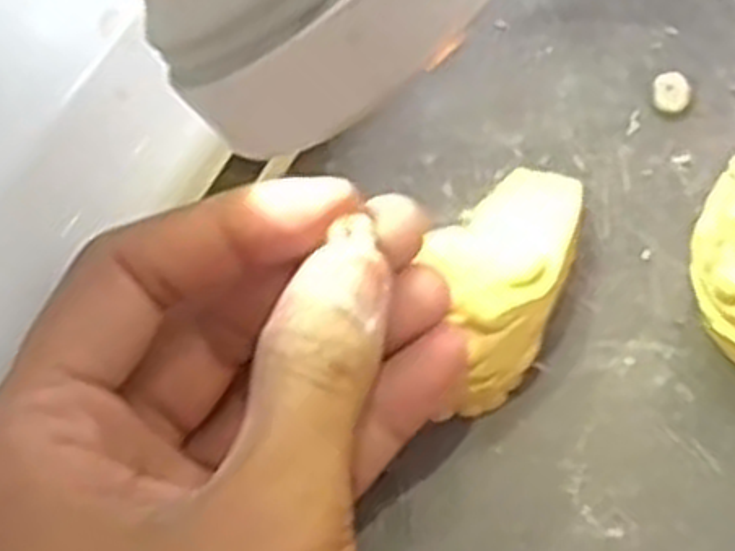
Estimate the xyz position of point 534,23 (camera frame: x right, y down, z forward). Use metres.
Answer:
(0.045, -0.068, 0.321)

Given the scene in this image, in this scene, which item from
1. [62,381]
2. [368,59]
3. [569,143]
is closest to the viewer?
[368,59]

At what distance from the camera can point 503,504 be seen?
0.249 meters

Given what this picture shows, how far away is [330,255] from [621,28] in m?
0.140

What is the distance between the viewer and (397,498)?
252 millimetres

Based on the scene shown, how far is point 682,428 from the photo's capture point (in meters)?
0.251

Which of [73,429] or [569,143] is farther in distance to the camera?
[569,143]

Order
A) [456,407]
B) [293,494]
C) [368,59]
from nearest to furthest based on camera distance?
[368,59] < [293,494] < [456,407]

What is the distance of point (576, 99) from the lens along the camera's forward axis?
1.006 ft

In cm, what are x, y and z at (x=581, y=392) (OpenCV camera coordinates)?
(4.7, 2.5, 25.9)

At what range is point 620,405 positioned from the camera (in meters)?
0.256

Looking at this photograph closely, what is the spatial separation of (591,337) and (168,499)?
111mm

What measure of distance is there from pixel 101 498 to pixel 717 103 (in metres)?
0.185

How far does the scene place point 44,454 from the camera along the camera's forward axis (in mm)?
194

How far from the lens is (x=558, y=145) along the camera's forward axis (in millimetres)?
299

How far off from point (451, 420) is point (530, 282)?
0.120 feet

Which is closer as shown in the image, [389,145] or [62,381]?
[62,381]

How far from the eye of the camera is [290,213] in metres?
0.215

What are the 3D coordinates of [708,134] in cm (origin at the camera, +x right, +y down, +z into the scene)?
(8.4, -3.5, 29.3)

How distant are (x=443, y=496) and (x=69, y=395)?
3.39 inches

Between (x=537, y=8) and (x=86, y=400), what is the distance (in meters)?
0.178

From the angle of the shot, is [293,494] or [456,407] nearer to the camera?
[293,494]

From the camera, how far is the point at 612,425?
0.254 m
